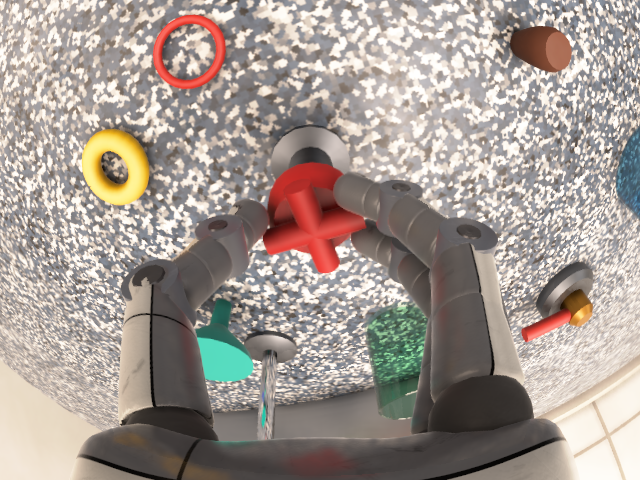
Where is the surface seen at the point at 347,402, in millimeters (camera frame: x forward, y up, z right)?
(389, -235, 40)

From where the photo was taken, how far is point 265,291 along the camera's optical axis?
0.873 feet

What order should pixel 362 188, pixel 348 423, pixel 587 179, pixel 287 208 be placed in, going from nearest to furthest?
pixel 362 188
pixel 287 208
pixel 587 179
pixel 348 423

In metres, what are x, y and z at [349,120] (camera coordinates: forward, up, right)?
(0.180, 0.076, 0.019)

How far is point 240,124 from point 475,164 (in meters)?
0.169

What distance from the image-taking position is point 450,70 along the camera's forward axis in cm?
15.9

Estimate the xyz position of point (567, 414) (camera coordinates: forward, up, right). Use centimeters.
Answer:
(74.4, -68.0, 96.5)

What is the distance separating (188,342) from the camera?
6.6 centimetres

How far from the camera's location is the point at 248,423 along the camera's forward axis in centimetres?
40.9

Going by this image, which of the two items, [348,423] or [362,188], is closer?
[362,188]

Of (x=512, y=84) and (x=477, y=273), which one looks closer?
(x=477, y=273)

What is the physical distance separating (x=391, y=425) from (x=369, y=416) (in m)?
0.035

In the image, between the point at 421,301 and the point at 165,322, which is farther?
the point at 421,301

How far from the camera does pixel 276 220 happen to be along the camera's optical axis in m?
0.134

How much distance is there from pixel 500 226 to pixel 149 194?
0.294 meters

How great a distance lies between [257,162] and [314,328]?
18.3 centimetres

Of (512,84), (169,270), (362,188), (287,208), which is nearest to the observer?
(169,270)

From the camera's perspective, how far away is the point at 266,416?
24.4 centimetres

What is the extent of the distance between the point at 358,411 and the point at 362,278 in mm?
235

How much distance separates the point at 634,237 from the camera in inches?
10.16

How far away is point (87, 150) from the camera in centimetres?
15.9

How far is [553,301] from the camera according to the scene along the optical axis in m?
0.280

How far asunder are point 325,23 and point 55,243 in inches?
12.23
